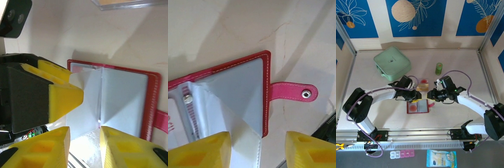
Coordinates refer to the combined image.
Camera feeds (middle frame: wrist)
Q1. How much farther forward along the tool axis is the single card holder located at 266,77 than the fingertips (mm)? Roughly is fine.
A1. Roughly 73 mm.

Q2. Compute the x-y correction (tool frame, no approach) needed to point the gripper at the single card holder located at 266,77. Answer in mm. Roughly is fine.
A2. Right 8 mm, up 3 mm.

